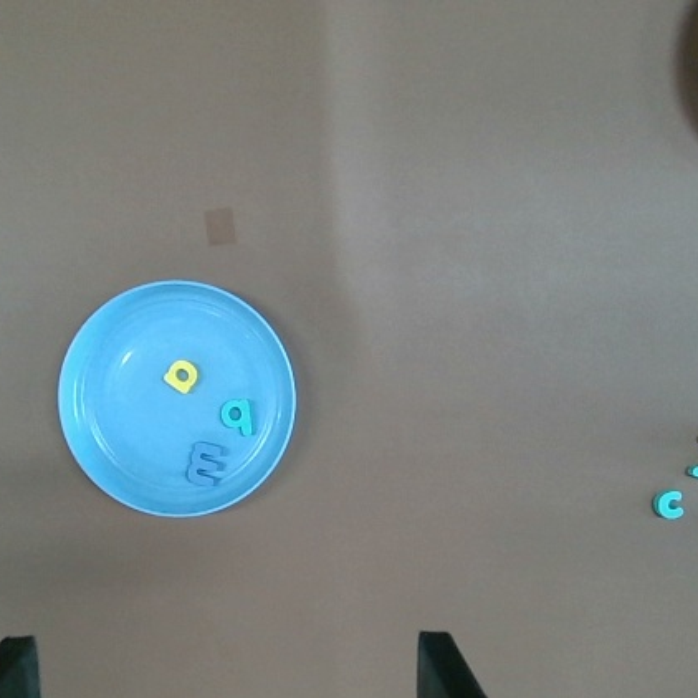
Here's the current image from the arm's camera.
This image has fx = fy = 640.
true width of the blue plate located at [176, 396]: 7.7 inches.
